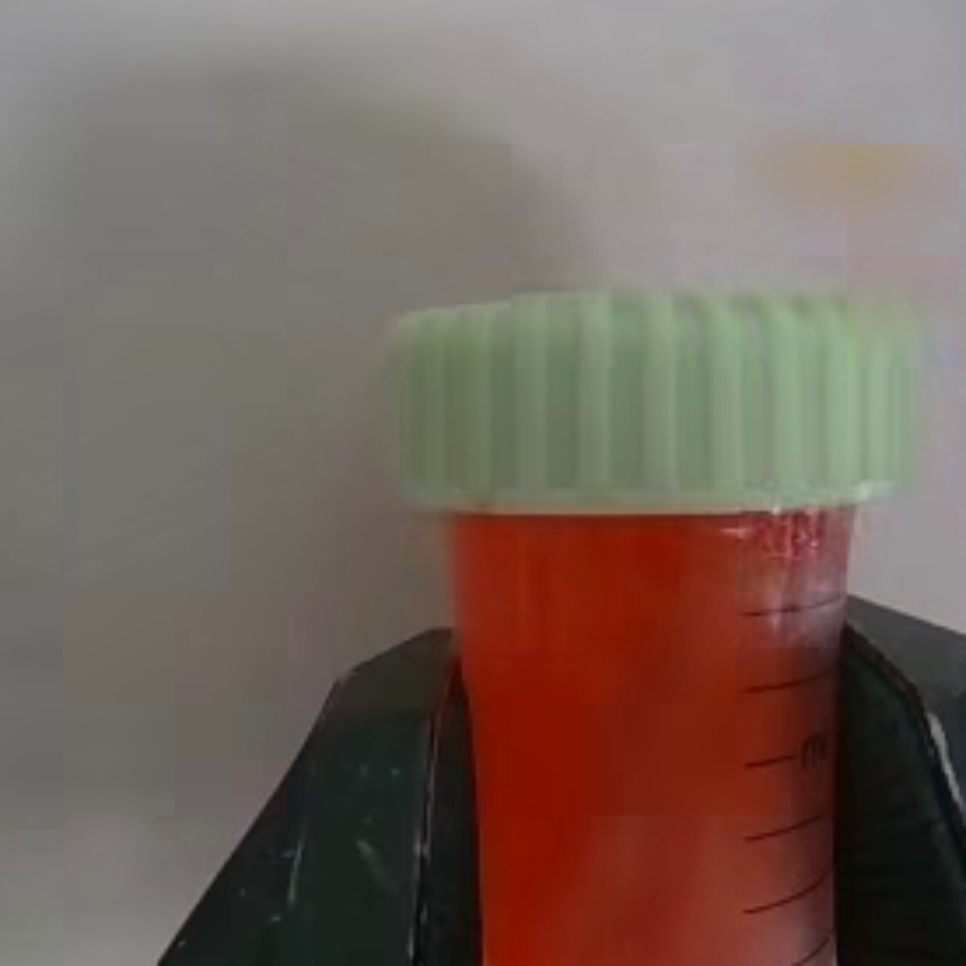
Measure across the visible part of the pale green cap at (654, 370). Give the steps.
True span ≈ 1.2 cm
Opposite edges: (654, 295), (654, 509)
Span in the image = 509 − 295 = 214 px
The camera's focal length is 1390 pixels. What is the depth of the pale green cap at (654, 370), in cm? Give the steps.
Distance = focal length × true span ÷ span in the image = 1390 × 1.2 ÷ 214 = 7.8 cm
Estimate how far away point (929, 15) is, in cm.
11.5
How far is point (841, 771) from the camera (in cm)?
8.9
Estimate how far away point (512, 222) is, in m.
0.108
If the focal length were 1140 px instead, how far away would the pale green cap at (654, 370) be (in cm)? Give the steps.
Distance = focal length × true span ÷ span in the image = 1140 × 1.2 ÷ 214 = 6.4 cm
